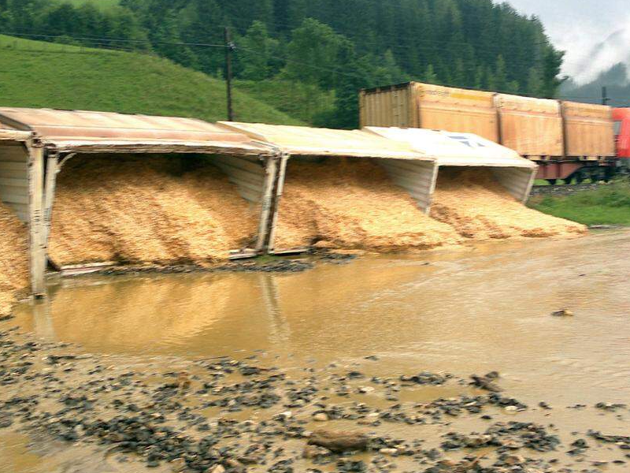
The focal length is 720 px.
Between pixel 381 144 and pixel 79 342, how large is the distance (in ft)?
35.2

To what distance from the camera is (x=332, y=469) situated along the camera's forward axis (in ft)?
15.7

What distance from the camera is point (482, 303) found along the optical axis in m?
10.3

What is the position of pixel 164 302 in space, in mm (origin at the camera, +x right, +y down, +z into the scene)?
(-2222, 974, 10600)

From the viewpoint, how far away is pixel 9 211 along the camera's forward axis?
11410 mm

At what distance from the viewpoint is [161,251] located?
13123 mm

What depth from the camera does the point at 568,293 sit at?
432 inches

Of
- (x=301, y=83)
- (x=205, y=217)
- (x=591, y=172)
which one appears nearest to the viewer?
(x=205, y=217)

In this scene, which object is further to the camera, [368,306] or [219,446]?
[368,306]

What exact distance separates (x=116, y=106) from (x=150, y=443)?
47.5 m

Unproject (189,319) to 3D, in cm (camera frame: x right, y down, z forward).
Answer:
(-167, 110, 950)

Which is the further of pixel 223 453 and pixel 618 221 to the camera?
pixel 618 221

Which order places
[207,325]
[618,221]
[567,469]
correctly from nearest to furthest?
[567,469]
[207,325]
[618,221]

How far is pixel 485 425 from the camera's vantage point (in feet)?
18.0

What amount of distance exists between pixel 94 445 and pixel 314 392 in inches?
78.0

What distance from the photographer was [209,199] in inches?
578

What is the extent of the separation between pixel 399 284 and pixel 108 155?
21.0 ft

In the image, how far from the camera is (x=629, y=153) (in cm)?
3289

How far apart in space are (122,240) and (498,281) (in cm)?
659

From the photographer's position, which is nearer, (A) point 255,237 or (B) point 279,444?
(B) point 279,444

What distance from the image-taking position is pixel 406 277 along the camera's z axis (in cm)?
1265

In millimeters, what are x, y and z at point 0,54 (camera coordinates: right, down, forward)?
(-24327, -14035, 55162)

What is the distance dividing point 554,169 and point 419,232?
16479mm
